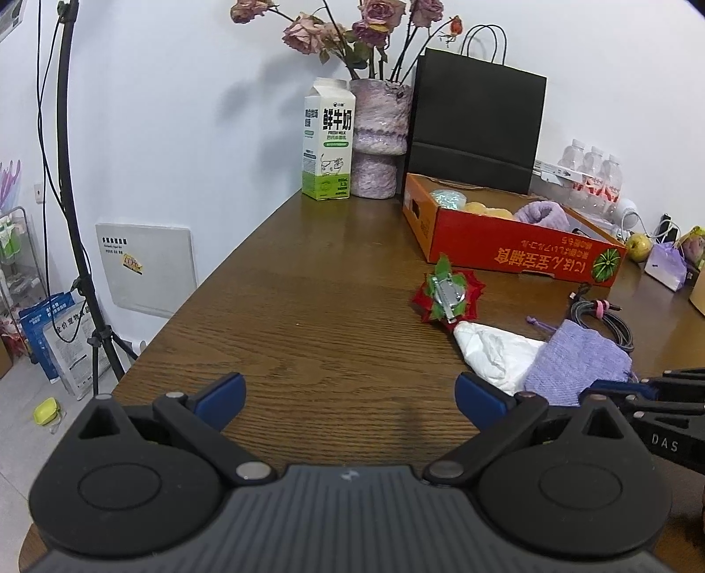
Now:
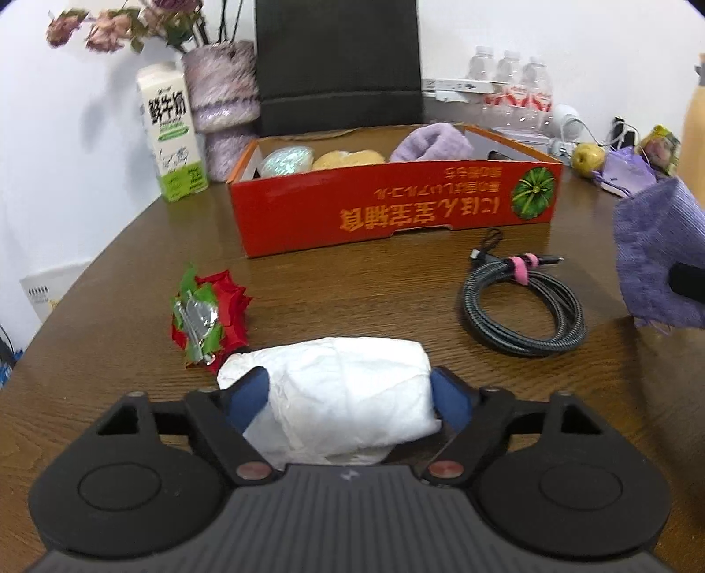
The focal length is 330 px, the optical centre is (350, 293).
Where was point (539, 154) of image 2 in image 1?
[610, 237]
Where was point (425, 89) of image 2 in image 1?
[534, 168]
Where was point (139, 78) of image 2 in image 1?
[316, 84]
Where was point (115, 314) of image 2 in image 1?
[322, 274]
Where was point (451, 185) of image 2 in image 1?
[563, 248]
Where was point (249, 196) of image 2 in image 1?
[449, 220]
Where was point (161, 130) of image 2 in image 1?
[328, 137]
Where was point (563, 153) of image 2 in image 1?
[619, 238]
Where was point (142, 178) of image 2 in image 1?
[272, 171]
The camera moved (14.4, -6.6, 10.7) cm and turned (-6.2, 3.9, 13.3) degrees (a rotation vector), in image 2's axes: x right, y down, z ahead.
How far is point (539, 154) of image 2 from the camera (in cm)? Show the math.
Same point in image 1: (610, 237)
Lens distortion: too large to triangulate
Depth ≈ 30.5 cm
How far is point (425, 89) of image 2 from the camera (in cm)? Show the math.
Same point in image 1: (534, 168)
Lens distortion: too large to triangulate
Depth ≈ 45.9 cm
